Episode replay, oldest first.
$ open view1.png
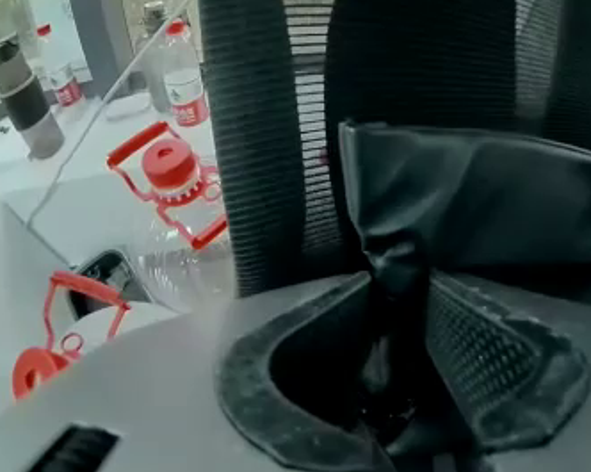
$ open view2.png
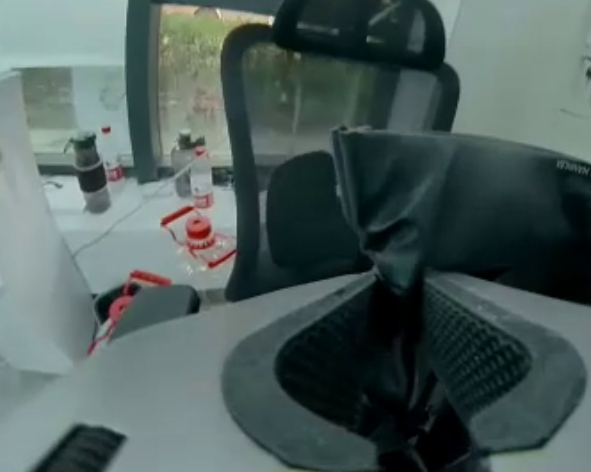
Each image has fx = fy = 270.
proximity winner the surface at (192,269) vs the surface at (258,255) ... The surface at (258,255)
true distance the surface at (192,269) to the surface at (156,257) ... 13.5 cm
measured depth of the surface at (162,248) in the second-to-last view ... 34.0 cm
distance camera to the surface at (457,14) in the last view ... 51.1 cm
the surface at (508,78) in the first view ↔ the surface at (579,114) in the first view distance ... 10.2 cm
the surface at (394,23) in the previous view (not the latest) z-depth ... 9.5 cm
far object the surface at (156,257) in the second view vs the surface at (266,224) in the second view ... The surface at (156,257) in the second view
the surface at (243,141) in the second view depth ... 48.5 cm
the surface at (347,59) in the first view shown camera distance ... 10.4 cm
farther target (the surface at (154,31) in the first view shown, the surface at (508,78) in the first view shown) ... The surface at (154,31) in the first view shown
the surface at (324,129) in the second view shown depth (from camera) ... 49.2 cm
